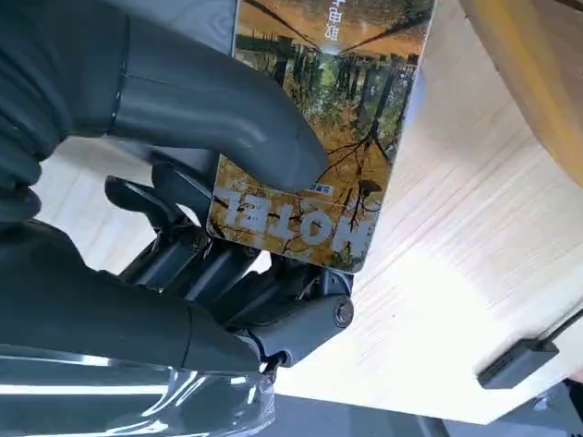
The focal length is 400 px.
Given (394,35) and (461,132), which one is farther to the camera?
(461,132)

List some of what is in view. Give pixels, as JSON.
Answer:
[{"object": "card", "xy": [330, 117]}]

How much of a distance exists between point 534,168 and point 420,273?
92 millimetres

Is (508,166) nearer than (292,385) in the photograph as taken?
Yes

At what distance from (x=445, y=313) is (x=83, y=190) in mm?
259

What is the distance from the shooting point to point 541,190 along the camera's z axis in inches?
9.07

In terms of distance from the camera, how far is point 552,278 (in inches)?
12.00

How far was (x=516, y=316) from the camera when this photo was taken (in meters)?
0.336

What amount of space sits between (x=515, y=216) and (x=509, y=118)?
0.077m

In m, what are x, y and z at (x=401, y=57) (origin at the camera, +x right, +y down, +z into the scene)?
(0.031, -0.045, 0.110)

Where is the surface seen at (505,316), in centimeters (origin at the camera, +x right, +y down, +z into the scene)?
(18.5, 8.5, 33.1)

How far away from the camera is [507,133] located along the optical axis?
196 mm

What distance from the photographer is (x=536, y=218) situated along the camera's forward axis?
248 millimetres

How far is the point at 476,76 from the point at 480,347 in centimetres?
28.2

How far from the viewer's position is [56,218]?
0.628ft

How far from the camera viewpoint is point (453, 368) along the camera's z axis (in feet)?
1.239

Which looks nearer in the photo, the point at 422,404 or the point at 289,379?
the point at 289,379

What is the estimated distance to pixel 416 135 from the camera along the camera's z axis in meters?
0.185
